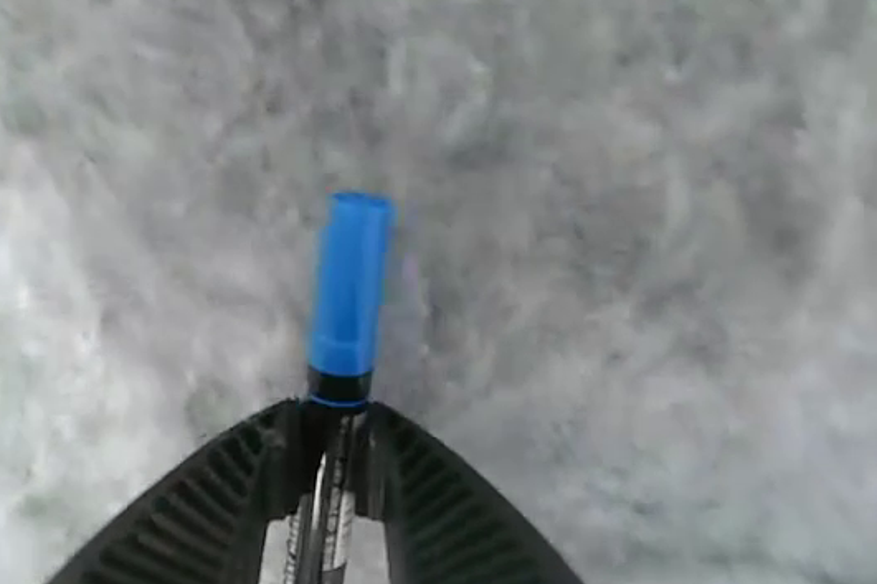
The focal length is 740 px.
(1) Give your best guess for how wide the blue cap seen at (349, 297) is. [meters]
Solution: 0.010 m
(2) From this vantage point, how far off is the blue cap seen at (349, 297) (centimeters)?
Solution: 11.5 cm
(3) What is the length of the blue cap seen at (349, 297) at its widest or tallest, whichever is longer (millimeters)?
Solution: 29 mm
